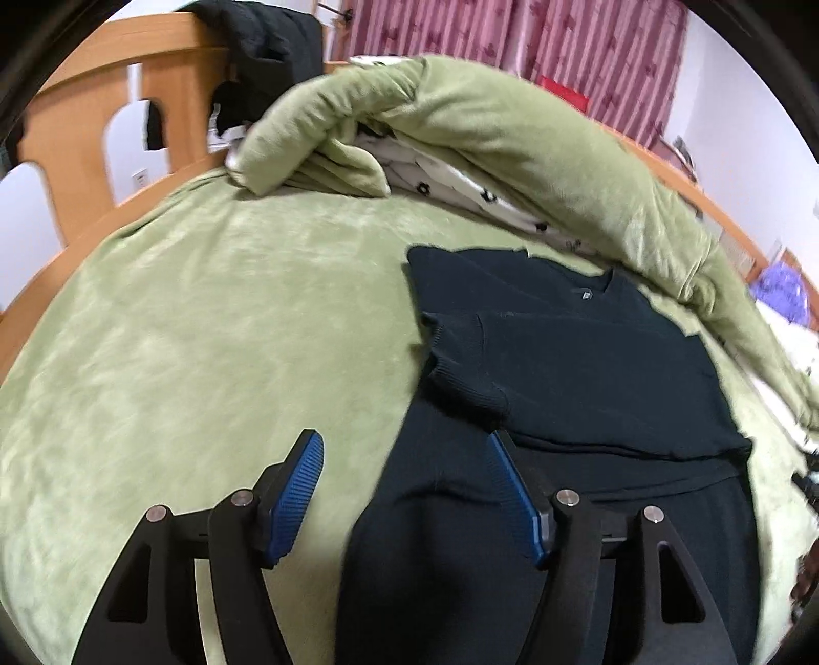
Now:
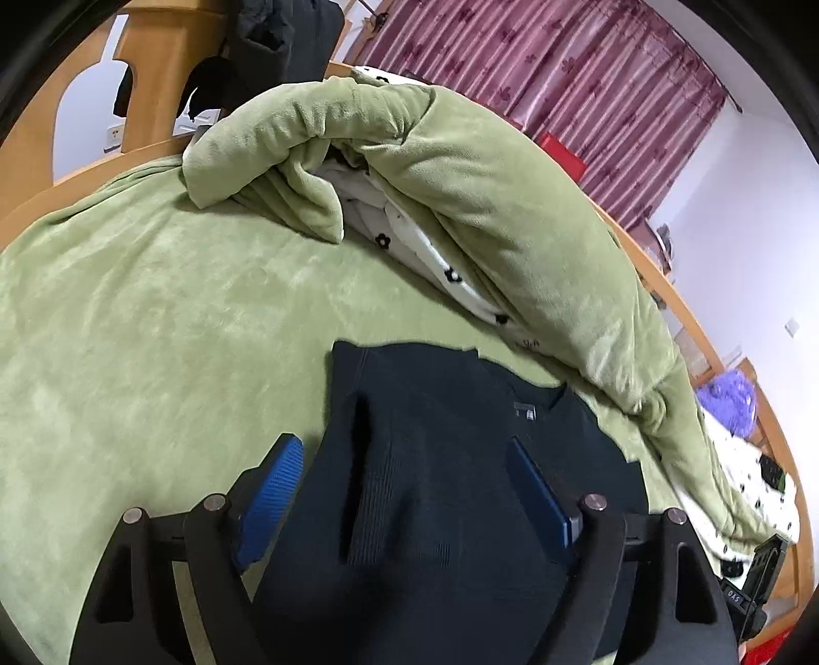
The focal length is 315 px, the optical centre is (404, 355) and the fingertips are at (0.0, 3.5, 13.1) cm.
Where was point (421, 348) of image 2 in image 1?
[478, 252]
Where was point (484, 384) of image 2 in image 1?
[538, 272]
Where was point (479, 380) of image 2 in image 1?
[533, 269]
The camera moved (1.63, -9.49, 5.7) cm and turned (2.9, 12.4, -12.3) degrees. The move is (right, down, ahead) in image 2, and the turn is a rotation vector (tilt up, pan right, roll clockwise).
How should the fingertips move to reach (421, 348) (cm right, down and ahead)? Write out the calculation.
Match in image 1: (478, 252)
Lens distortion: too large to triangulate
Depth by eye ≈ 35.3 cm
Right of the camera = (x - centre x) × depth / focal length = (421 - 404) × 35.3 / 315 = 1.9 cm
Down from the camera = (y - centre y) × depth / focal length = (348 - 355) × 35.3 / 315 = -0.8 cm
Offset = (right, down, depth) - fingertips = (1.9, -0.8, 35.3) - (0.0, 3.5, 13.1) = (1.9, -4.3, 22.2) cm
Would closing now pinch that exact spot? no
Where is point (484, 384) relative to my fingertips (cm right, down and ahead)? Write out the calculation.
Match in image 1: (538, 272)
Lens distortion: too large to triangulate
Depth by eye ≈ 35.4 cm
Right of the camera ≈ 9.2 cm
Down from the camera ≈ 3.4 cm
Offset = (right, down, depth) - fingertips = (9.2, 3.4, 35.4) - (0.0, 3.5, 13.1) = (9.2, -0.1, 22.3) cm
Would closing now pinch that exact spot? no
